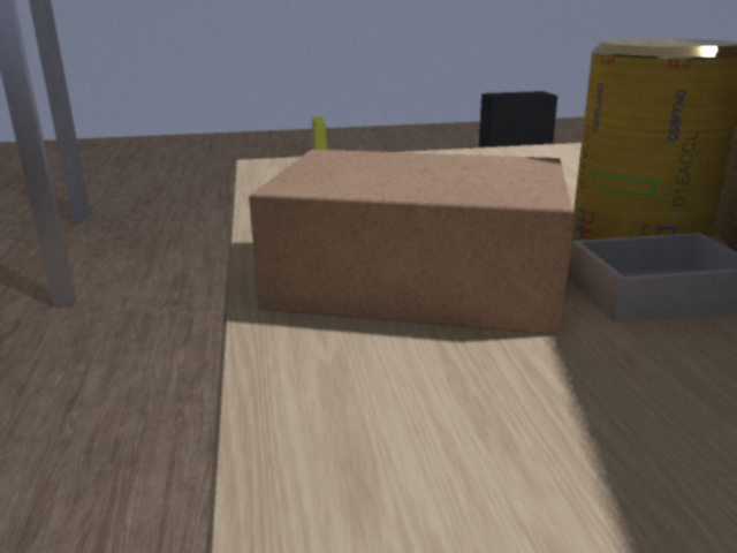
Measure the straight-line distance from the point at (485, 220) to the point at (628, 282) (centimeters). 7
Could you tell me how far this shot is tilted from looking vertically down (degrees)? 67
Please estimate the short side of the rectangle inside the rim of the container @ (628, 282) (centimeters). 4
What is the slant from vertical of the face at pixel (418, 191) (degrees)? 90
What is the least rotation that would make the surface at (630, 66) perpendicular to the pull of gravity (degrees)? 90
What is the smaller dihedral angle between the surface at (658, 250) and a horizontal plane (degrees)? 90
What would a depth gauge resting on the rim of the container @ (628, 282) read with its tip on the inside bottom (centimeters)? 2
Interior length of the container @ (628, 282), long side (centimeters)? 6
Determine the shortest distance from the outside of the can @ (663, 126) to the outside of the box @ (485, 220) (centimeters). 2
